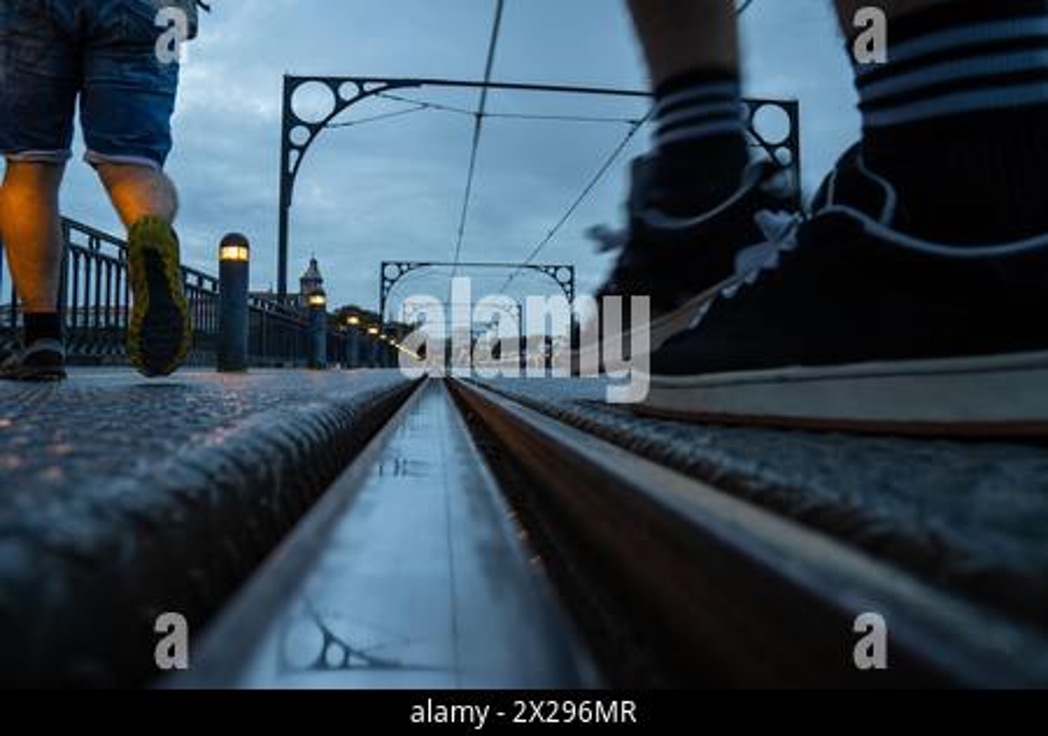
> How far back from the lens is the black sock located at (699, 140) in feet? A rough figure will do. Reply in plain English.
The image puts the black sock located at (699, 140) at a depth of 4 feet.
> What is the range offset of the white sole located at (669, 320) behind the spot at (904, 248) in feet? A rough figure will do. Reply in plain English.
Relative to the camera, the white sole located at (669, 320) is deeper than the spot at (904, 248) by 1 foot.
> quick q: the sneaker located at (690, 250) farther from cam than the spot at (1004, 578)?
yes
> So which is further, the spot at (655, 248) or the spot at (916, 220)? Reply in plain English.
Comparing the spot at (916, 220) and the spot at (655, 248), the more distant object is the spot at (655, 248).
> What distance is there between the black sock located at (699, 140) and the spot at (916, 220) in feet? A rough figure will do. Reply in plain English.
The distance from the black sock located at (699, 140) to the spot at (916, 220) is 1 foot.
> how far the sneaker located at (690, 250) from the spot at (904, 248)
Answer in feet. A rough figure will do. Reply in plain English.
The straight-line distance between the sneaker located at (690, 250) and the spot at (904, 248) is 1 foot.
